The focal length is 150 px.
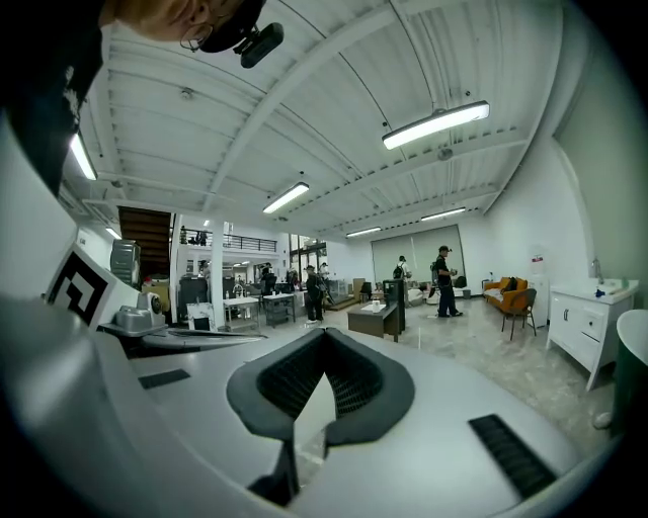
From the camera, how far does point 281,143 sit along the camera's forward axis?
172.1 centimetres

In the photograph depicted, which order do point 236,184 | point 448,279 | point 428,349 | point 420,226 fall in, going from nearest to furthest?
point 428,349 < point 236,184 < point 448,279 < point 420,226

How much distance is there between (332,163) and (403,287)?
2.590m

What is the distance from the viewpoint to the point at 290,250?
5.658 meters

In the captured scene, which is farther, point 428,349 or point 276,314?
point 276,314

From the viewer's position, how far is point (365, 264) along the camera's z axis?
18.148 ft

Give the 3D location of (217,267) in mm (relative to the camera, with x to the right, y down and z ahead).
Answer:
(-2553, 353, 3169)

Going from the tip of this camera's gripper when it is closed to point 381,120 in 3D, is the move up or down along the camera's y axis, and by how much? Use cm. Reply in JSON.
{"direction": "up", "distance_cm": 160.5}

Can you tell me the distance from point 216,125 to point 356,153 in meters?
1.886

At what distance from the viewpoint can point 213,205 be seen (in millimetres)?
3085

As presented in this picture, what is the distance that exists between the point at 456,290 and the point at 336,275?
4.362 metres

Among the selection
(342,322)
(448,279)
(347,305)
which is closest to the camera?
(448,279)

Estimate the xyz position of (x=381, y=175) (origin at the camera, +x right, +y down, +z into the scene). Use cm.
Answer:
(93.0, -129.4, 233.1)

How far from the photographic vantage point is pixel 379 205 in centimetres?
382.9

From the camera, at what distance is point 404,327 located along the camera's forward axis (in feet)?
8.891

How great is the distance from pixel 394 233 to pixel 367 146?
156.17 inches

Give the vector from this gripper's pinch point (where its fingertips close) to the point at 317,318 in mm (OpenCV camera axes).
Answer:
(-210, 1683, 3759)

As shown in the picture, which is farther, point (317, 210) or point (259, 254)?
point (259, 254)

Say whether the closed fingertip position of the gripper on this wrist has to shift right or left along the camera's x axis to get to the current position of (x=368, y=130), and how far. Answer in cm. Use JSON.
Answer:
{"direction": "right", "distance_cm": 53.1}

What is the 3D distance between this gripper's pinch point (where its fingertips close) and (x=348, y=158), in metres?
2.502

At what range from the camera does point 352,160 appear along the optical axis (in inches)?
84.25

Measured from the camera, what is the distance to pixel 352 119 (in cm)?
142.6

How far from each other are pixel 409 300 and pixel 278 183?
16.104ft

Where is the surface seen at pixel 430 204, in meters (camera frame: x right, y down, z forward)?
(2.686, -1.223, 3.382)

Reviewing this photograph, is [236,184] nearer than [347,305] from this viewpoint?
Yes

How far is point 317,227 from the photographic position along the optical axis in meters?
5.171

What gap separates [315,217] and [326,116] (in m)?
3.062
